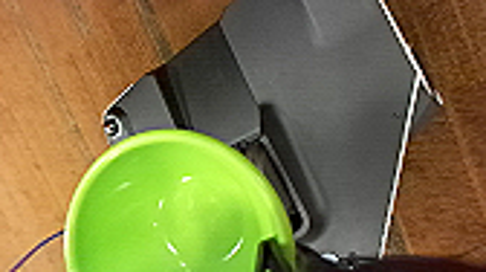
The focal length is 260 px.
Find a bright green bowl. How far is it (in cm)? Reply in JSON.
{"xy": [175, 209], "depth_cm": 16.0}
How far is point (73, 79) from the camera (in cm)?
106.8
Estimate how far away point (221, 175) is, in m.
0.150
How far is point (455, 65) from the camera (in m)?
0.549
